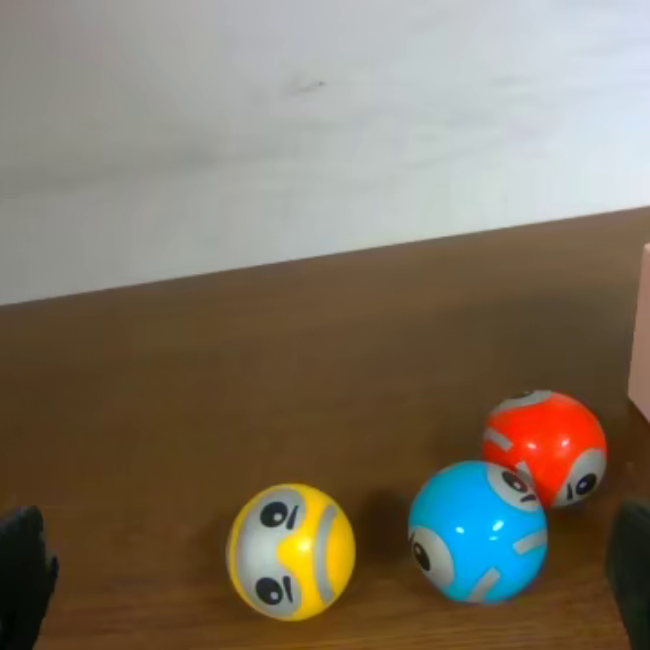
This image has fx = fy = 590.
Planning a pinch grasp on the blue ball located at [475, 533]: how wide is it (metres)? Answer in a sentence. A grasp on the blue ball located at [475, 533] requires a jaw opening of about 0.056 metres.
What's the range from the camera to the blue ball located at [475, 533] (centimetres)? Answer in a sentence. The z-distance from the camera to the blue ball located at [475, 533] is 23.3 centimetres.
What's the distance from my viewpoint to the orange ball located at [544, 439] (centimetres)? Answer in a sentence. Seen from the camera, the orange ball located at [544, 439] lies at a depth of 27.2 centimetres.
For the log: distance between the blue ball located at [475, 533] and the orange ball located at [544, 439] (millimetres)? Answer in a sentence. Measured in 3D, the distance from the blue ball located at [475, 533] to the orange ball located at [544, 439] is 64 millimetres.
